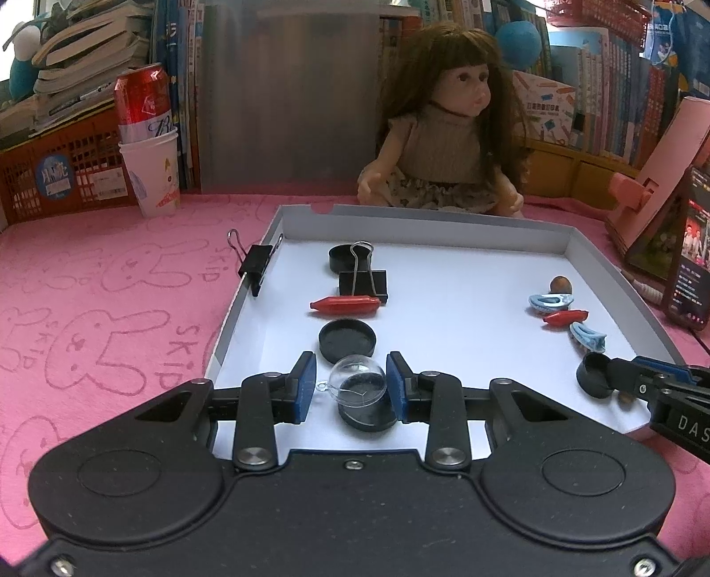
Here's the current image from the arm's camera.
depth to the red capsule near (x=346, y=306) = 22 centimeters.
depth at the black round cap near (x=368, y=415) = 15 centimeters.
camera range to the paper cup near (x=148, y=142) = 29 centimeters.
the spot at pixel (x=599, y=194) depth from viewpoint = 42 centimeters.
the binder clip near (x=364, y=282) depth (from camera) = 23 centimeters.
